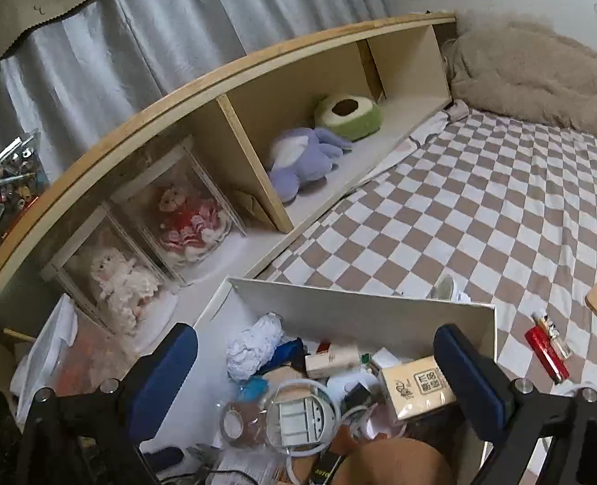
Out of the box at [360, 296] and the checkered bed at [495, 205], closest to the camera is the box.
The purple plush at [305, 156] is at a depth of 521 millimeters.
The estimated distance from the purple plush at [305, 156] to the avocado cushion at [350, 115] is 191 millimeters.
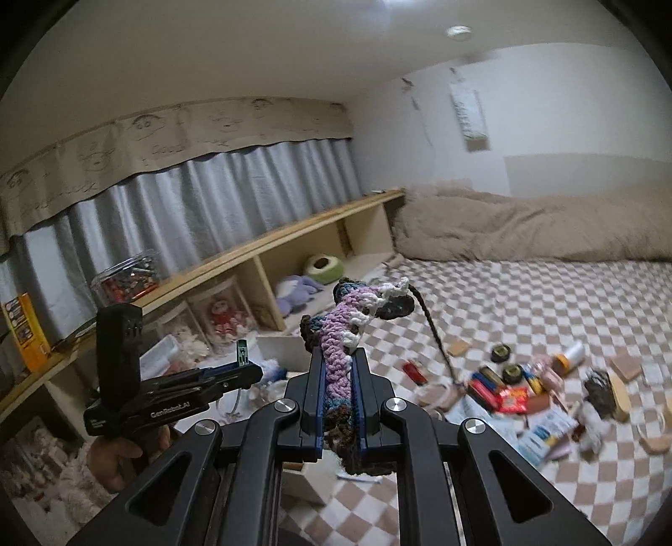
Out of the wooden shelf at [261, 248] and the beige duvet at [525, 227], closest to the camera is the wooden shelf.
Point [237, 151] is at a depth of 933 millimeters.
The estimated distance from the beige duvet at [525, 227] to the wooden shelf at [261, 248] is 989 millimeters.
